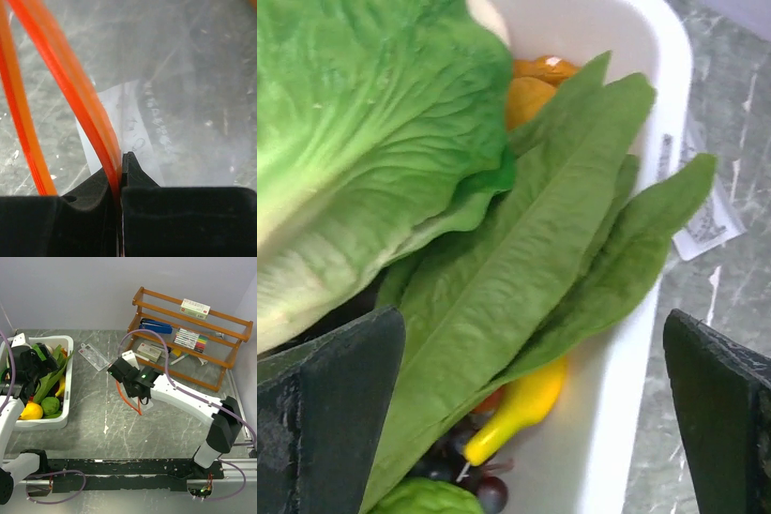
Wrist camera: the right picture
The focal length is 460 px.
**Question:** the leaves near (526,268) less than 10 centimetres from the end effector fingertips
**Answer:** Yes

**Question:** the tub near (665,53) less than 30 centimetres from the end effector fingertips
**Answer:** Yes

